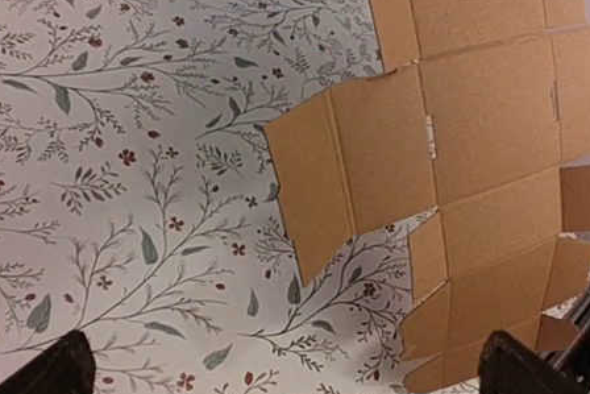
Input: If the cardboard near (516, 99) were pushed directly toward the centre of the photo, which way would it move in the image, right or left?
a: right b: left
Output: b
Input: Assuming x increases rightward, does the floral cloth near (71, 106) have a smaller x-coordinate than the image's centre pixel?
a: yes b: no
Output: a
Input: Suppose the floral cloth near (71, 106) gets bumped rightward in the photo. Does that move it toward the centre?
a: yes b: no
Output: a
